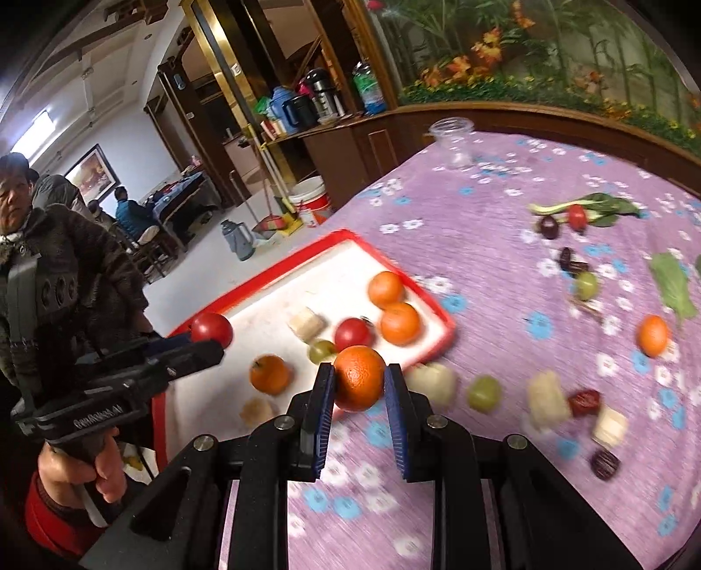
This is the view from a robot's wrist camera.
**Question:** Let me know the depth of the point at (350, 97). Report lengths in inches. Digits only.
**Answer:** 47.4

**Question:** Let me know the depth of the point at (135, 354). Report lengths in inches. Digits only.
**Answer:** 6.0

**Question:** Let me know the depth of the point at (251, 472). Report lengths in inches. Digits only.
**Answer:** 2.2

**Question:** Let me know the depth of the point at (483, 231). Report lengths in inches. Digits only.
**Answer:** 11.3

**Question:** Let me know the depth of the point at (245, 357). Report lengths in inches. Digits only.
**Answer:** 10.5

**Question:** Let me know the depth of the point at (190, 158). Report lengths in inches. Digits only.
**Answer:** 129.2

